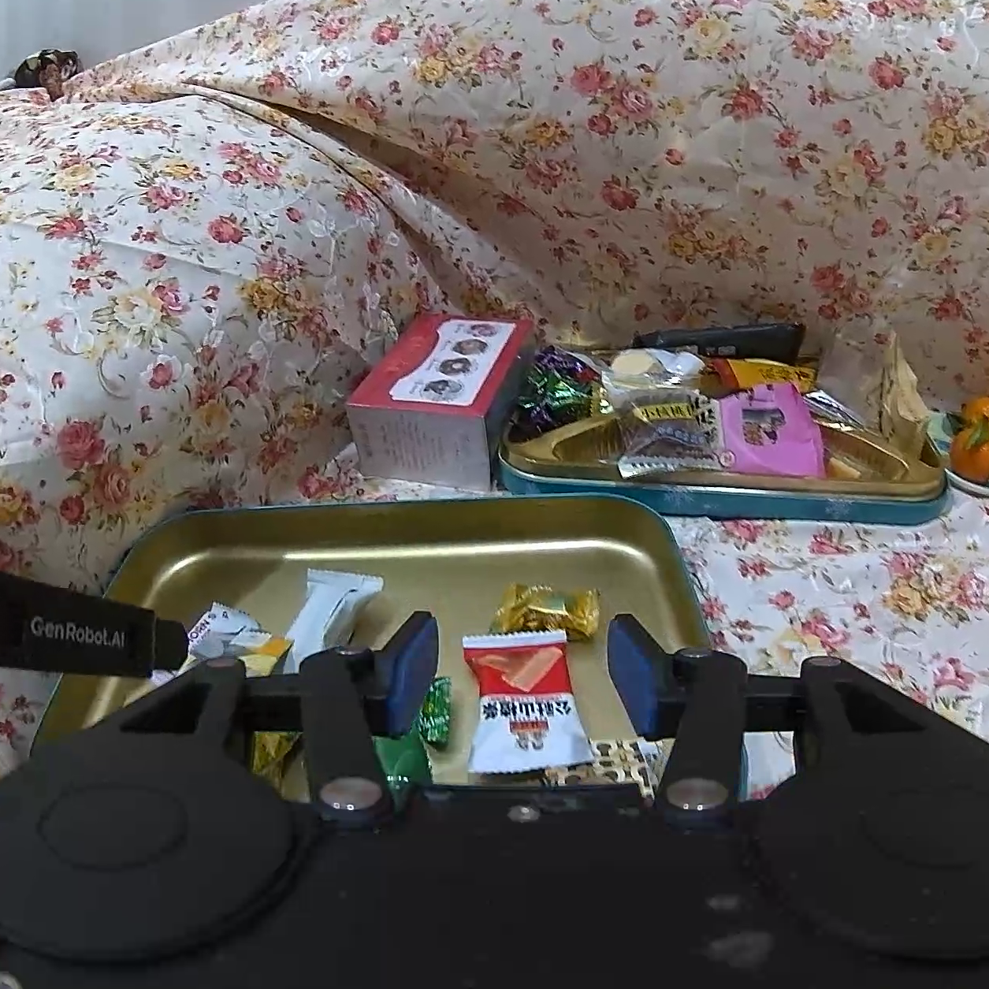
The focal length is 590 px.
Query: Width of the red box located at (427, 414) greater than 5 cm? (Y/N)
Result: Y
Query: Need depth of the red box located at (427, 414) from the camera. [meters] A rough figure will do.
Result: 0.37
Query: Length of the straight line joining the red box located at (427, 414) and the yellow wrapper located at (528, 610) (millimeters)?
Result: 149
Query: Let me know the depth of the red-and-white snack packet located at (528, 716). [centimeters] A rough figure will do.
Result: 23
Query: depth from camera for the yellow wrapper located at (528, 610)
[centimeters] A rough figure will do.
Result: 28
